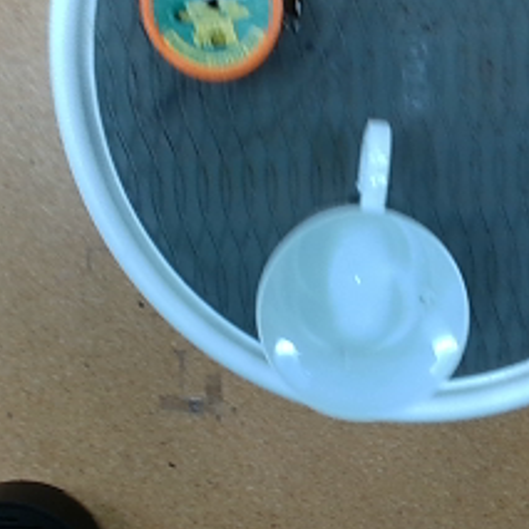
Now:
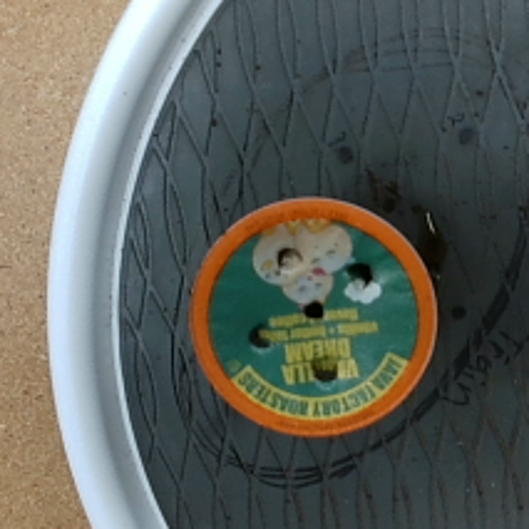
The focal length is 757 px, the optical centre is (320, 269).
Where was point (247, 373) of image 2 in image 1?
[171, 34]
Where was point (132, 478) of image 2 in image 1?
[98, 144]
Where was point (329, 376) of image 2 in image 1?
[220, 42]
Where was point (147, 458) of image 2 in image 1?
[108, 134]
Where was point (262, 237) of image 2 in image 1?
out of view
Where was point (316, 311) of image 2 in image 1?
[214, 2]
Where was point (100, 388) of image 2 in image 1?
[79, 80]
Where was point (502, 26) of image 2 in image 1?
out of view
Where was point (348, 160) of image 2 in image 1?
out of view
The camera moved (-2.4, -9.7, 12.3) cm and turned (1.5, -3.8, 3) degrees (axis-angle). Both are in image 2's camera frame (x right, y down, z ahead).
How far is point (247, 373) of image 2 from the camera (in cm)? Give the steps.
Match in image 1: (171, 34)
Lens distortion: small
Without the rotation = (171, 34) rotated by (-1.5, 3.8, -3) degrees = (212, 65)
Shift in y = 65 - 373 = -308 px
Pixels from centre = 65 - 269 = -204 px
Depth = (focal length × move down - pixels from centre × move ahead) / shift = (757 × (-9.7) - (-204) × 12.3) / (-308) = (-7342.9 - (-2509.2)) / (-308) = -4833.7 / (-308) = 15.7 cm
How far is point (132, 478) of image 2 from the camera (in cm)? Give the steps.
Match in image 1: (98, 144)
Lens distortion: small
Without the rotation = (98, 144) rotated by (-1.5, 3.8, -3) degrees = (147, 176)
Shift in y = 176 - 478 = -302 px
Pixels from centre = 176 - 269 = -93 px
Depth = (focal length × move down - pixels from centre × move ahead) / shift = (757 × (-9.7) - (-93) × 12.3) / (-302) = (-7342.9 - (-1143.9)) / (-302) = -6199 / (-302) = 20.5 cm
